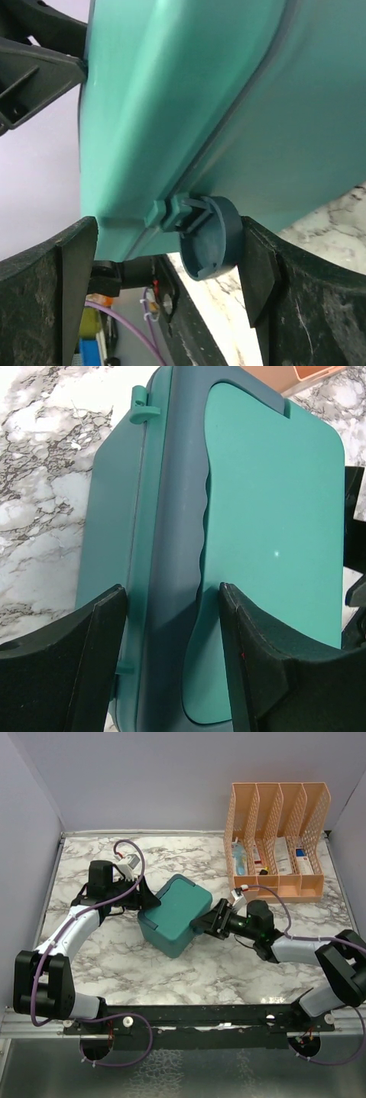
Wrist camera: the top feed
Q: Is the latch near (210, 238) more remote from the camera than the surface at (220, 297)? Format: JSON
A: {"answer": false}
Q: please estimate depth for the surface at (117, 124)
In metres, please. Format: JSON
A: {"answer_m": 0.111}
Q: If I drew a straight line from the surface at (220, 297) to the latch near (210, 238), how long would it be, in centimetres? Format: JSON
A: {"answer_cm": 22.0}
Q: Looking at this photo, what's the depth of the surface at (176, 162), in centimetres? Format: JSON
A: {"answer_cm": 11.6}
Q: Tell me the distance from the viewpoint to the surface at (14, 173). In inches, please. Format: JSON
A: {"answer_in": 25.7}
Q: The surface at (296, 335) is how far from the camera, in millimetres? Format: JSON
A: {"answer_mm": 75}
